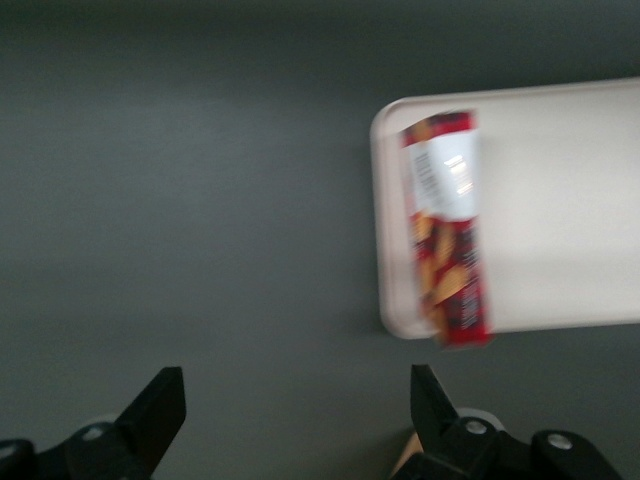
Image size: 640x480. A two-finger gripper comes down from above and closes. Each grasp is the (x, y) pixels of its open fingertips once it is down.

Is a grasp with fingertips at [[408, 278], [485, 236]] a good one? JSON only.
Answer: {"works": true}

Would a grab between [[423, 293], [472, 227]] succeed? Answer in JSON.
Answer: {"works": false, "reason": "slips"}

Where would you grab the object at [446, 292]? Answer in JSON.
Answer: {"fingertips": [[409, 246], [482, 235]]}

